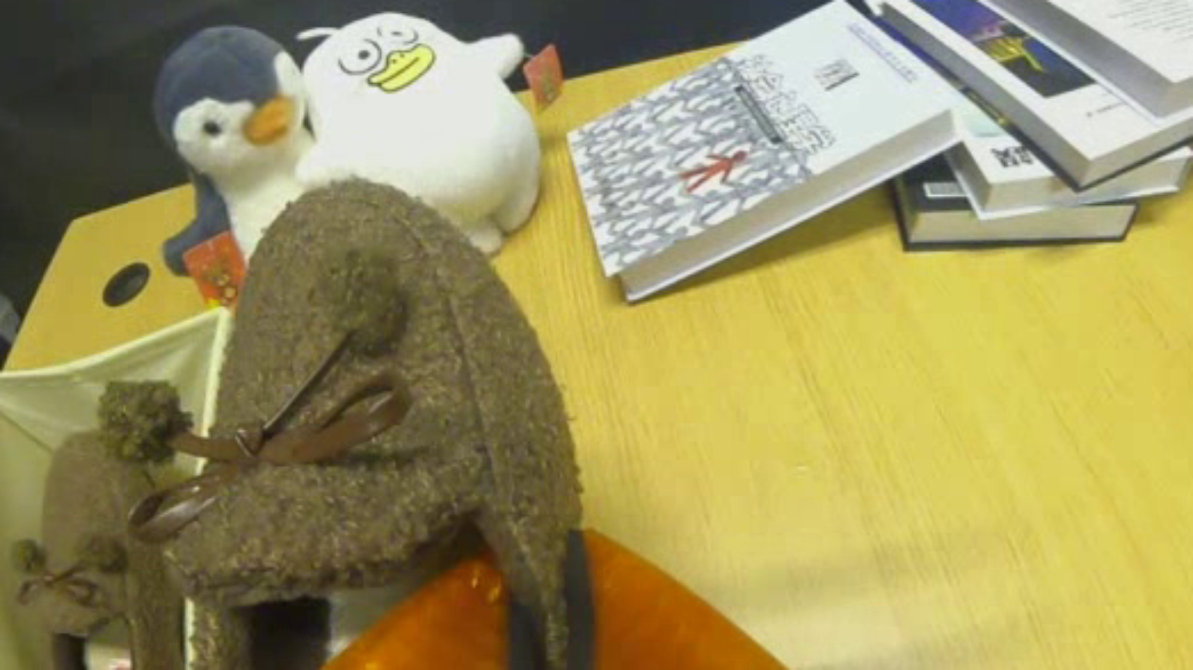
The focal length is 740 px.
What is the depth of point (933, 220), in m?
0.414
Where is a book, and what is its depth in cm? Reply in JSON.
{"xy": [739, 149], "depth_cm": 45.6}
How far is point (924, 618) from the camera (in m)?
0.271
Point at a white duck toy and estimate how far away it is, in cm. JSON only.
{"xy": [412, 110], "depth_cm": 44.6}
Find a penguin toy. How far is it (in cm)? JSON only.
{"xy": [229, 92], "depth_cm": 39.4}
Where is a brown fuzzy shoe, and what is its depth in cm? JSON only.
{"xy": [444, 453], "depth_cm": 13.7}
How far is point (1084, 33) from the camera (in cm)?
36.7
